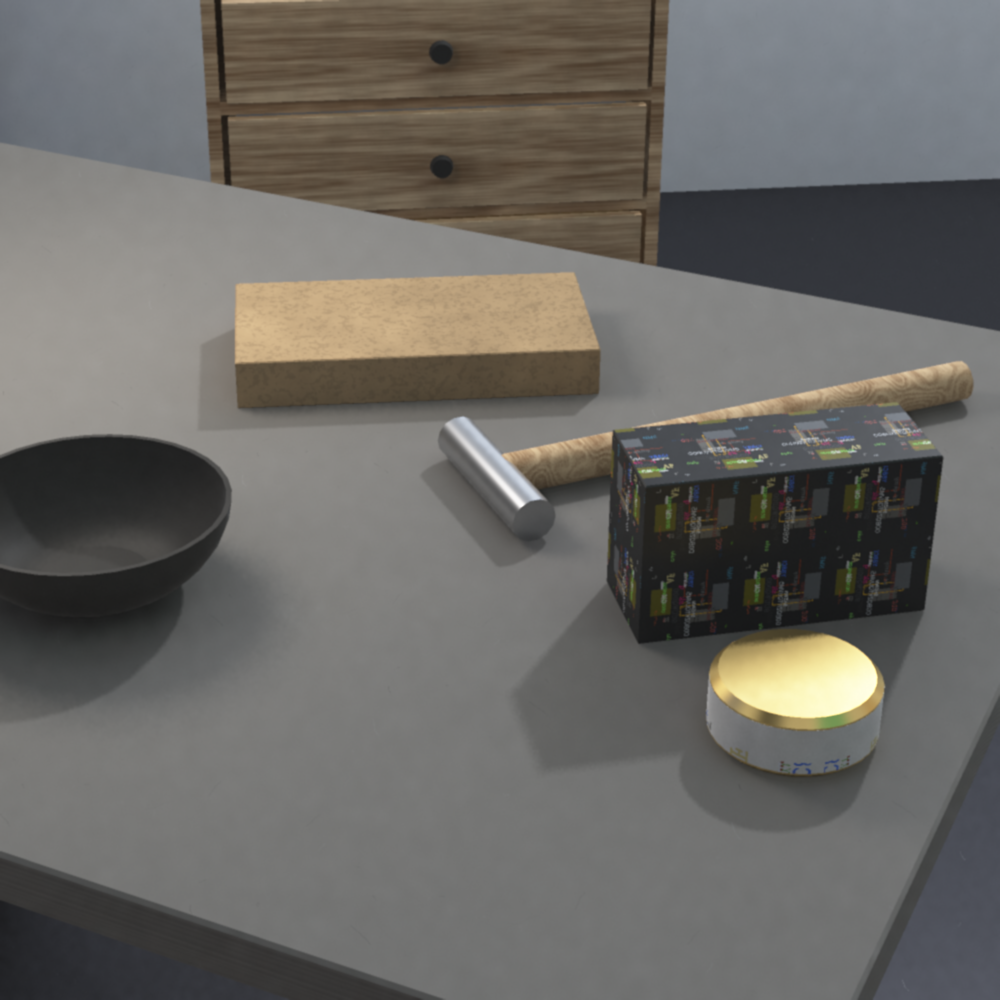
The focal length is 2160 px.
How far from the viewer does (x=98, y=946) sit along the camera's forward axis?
2080mm

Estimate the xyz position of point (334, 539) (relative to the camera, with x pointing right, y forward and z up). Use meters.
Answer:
(-0.094, 1.230, -0.022)

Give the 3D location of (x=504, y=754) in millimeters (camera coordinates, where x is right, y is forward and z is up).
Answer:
(2, 1053, -124)

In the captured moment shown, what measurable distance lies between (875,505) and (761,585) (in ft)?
0.238

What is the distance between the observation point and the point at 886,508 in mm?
1131

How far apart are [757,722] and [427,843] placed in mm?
167

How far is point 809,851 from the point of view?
3.248 ft

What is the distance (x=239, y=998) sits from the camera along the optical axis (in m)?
2.019

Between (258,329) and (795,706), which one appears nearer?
(795,706)

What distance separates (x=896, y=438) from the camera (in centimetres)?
113.9

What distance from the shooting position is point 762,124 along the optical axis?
376.9 cm

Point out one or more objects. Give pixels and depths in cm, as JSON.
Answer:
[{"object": "can", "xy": [794, 702], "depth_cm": 103.2}]

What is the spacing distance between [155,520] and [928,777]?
0.457m

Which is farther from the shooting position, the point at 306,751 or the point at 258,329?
the point at 258,329

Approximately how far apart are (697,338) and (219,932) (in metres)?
0.656

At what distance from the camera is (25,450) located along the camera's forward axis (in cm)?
121.5

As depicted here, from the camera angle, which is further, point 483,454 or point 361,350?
point 361,350

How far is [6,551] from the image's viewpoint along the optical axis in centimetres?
119.3
